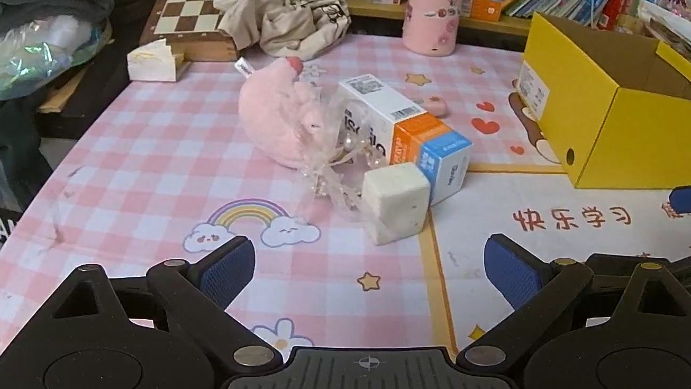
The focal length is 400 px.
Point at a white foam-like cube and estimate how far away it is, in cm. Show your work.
Pixel: (397, 200)
Opposite edges: (362, 211), (430, 192)
Span in pixels = √((430 − 362)² + (211 − 192)²) = 71 px
True span ≈ 5.1 cm
Distance = focal length × true span ÷ span in pixels = 400 × 5.1 ÷ 71 = 28.7 cm
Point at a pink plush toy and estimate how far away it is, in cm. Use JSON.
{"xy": [280, 118], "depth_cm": 32.4}
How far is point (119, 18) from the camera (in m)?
0.495
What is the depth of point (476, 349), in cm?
6.2
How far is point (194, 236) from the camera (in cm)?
27.9
